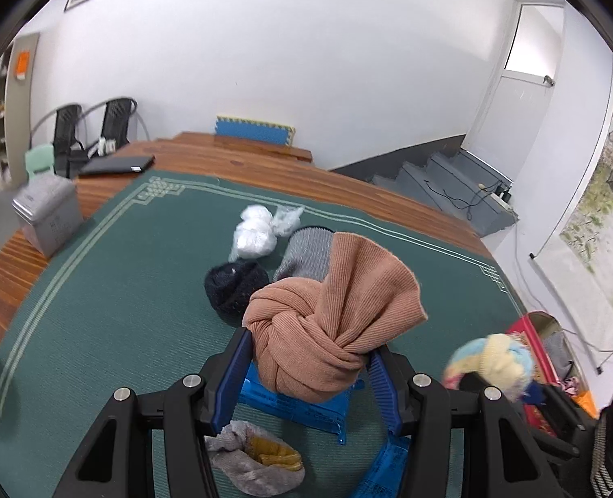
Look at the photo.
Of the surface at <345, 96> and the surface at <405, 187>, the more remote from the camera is the surface at <405, 187>.
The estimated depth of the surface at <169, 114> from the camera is 152 cm.
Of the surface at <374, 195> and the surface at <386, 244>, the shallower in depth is the surface at <386, 244>.
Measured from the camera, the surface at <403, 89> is 150 cm away.
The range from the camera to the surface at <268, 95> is 154 cm.
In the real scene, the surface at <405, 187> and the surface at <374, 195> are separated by 146 cm, point to point.
